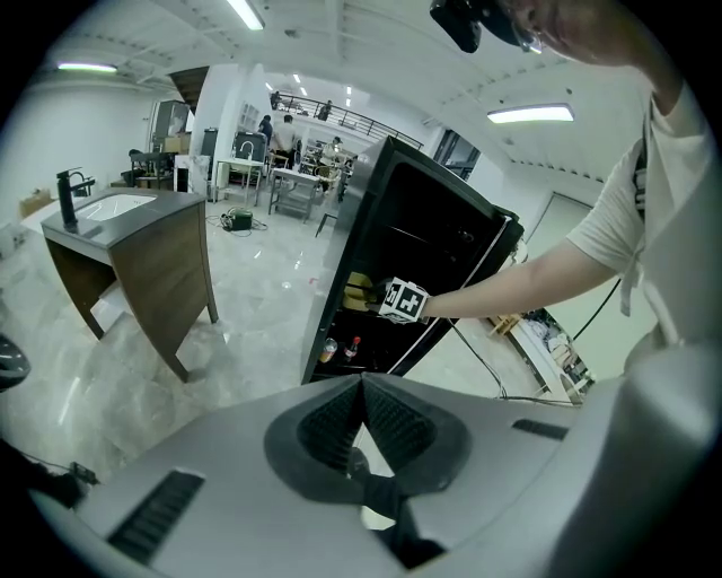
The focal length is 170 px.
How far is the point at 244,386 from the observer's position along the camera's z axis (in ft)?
2.34

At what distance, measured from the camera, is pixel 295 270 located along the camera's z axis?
1649 millimetres

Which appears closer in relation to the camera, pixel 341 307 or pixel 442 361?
pixel 341 307

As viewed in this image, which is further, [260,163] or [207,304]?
[260,163]

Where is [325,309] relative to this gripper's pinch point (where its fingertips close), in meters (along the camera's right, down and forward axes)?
(-0.105, 0.006, 0.359)

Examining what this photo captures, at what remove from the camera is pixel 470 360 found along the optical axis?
1532 mm

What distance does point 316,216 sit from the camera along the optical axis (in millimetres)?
3122

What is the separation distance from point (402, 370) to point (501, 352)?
2150mm

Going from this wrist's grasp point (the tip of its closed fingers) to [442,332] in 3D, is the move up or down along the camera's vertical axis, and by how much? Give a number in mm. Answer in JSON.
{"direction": "down", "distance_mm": 93}

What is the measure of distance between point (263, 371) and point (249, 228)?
1.96 meters

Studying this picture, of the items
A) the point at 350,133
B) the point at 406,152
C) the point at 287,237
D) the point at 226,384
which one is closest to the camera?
the point at 406,152

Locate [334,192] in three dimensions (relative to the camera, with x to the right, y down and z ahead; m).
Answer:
(-0.575, -2.152, 3.484)

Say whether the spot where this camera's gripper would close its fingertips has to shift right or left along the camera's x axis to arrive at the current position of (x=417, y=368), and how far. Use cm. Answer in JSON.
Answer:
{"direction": "right", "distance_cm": 45.0}

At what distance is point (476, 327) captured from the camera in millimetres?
2120

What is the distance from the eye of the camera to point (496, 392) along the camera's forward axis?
50.10 inches

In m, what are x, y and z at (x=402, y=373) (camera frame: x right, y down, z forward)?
(0.181, 0.364, 0.682)

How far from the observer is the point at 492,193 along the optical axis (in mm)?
2872

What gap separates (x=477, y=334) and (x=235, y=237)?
3.32 meters

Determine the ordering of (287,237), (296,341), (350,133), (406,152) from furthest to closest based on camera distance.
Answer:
(350,133) → (287,237) → (296,341) → (406,152)

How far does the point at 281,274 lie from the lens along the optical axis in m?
1.52

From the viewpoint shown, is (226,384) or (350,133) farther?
(350,133)

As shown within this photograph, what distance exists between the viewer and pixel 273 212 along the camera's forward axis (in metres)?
2.71

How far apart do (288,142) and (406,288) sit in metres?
4.44

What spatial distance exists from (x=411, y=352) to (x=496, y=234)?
0.50 m

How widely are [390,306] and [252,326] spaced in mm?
1040

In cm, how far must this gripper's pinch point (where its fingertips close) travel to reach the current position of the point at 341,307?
44.9

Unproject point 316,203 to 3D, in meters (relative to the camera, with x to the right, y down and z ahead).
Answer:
(-0.906, -1.762, 3.255)
